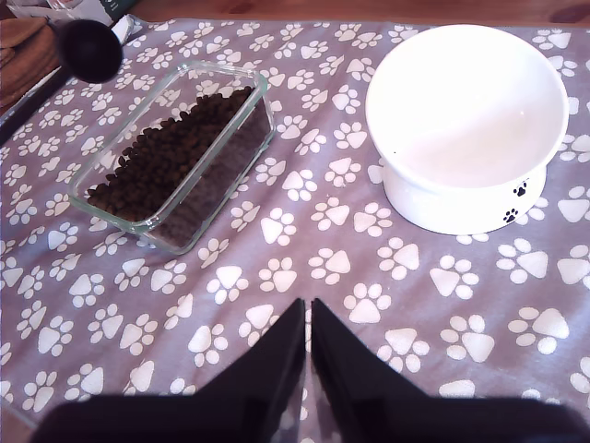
Verify: width of the white food bowl > 8.7 cm?

yes

how far away is the paw-print cloth from the camera in this shot

about 27.4 cm

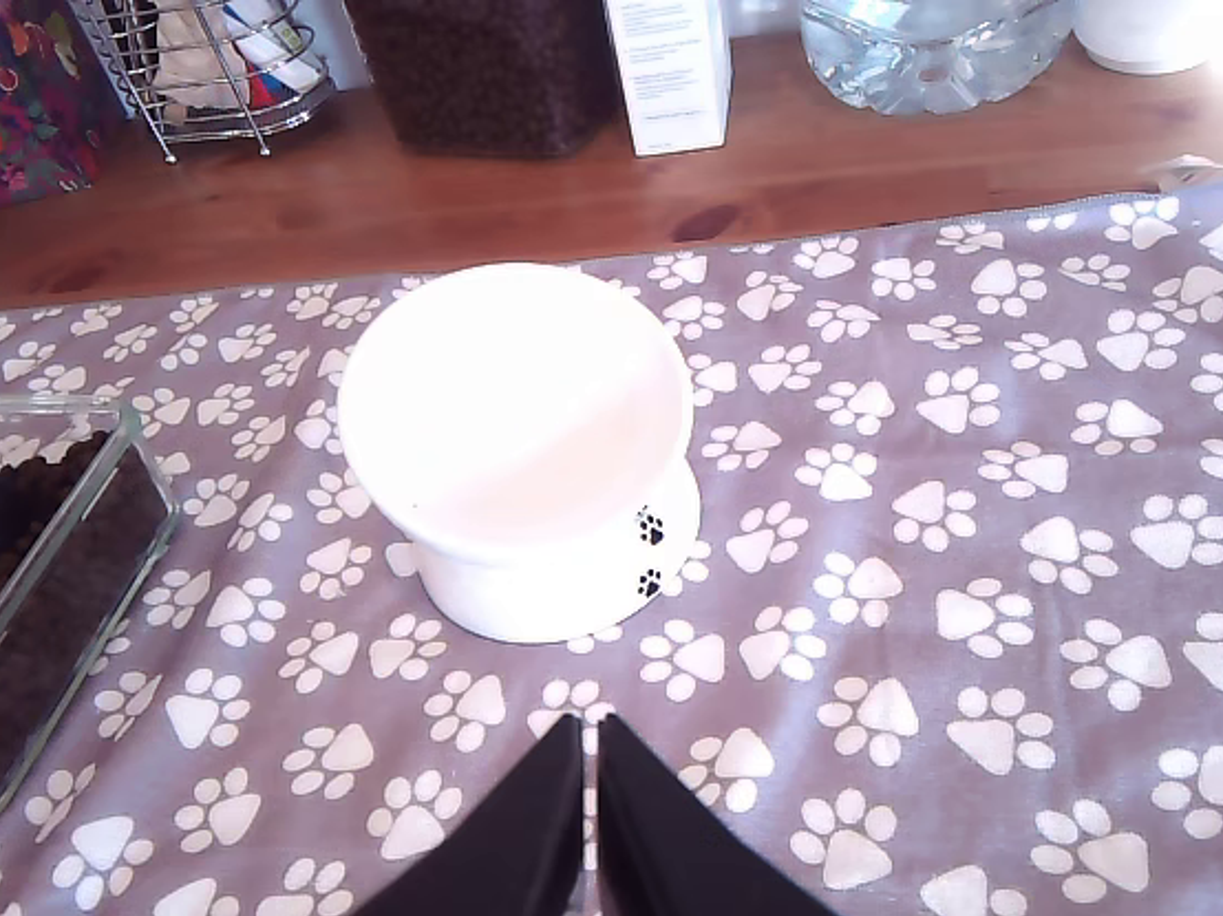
how far away is the white food bowl at (517, 398) from the camera in this shot

about 40.1 cm

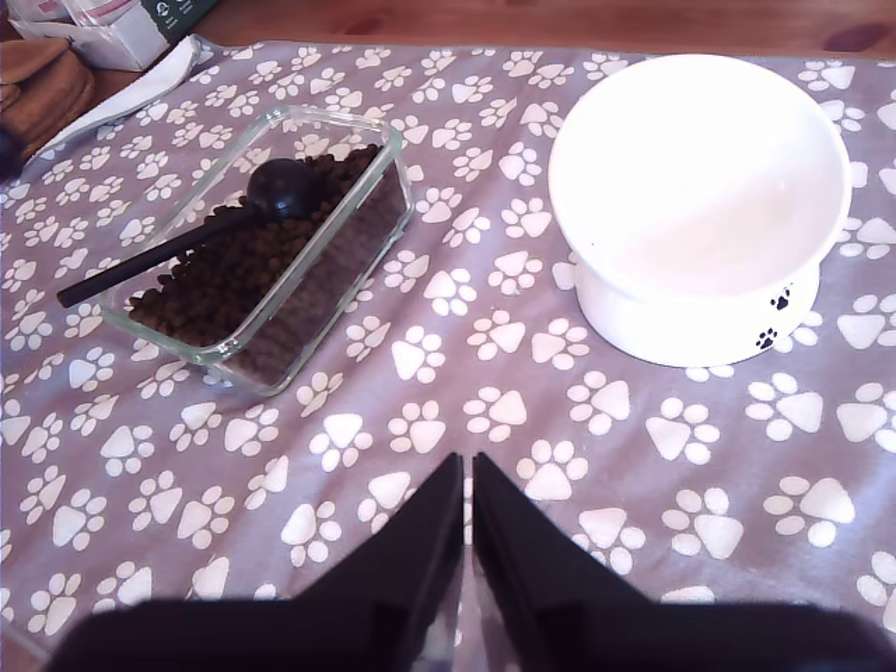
how far away is the paw-print cloth from the camera in this shot

about 27.7 cm

